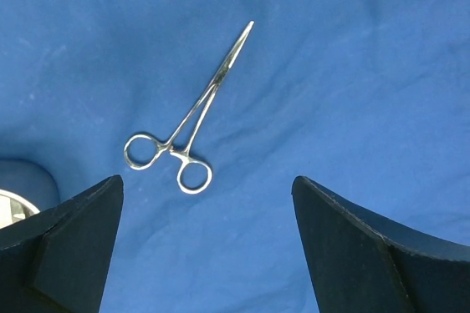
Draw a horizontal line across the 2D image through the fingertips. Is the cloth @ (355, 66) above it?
Yes.
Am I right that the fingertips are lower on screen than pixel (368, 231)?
No.
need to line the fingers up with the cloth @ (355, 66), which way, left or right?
Confirmed: right.
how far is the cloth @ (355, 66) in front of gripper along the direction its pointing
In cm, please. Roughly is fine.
The cloth @ (355, 66) is 10 cm ahead.
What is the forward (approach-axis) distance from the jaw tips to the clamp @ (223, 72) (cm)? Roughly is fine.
Looks like 9 cm.
